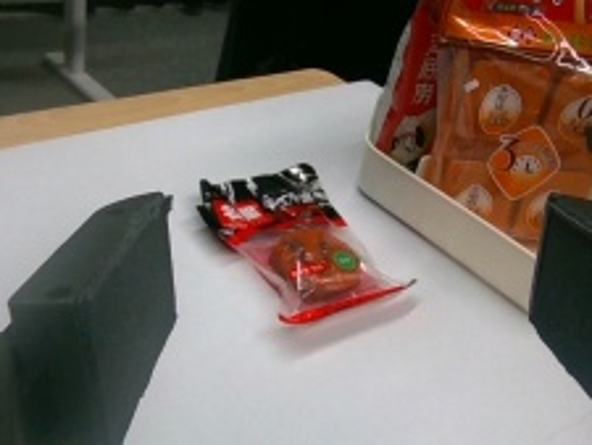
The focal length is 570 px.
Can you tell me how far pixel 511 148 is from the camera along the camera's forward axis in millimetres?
449

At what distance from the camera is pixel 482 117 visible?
0.44m

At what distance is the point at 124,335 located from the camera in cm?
8.4

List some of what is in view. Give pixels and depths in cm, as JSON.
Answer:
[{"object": "bag", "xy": [551, 59], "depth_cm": 42.0}, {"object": "packet", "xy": [306, 248], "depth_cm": 39.3}, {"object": "tray", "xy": [430, 209], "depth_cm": 45.5}]

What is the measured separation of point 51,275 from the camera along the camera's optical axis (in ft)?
0.25

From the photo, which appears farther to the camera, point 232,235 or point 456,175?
point 456,175

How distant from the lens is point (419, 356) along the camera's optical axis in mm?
366

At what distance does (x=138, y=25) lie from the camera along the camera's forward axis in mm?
2377

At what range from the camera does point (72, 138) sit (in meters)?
0.47

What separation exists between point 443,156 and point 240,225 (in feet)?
0.56

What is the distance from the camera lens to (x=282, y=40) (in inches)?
64.39

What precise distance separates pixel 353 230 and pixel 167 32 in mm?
2149

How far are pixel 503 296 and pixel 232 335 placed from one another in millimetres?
225

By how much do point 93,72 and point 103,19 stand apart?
1.595 ft

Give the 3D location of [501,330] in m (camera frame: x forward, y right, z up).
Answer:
(0.407, 0.150, -0.079)

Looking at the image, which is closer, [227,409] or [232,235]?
[227,409]

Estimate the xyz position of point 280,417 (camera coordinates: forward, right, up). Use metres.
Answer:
(0.304, -0.008, -0.106)

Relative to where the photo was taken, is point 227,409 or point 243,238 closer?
point 227,409
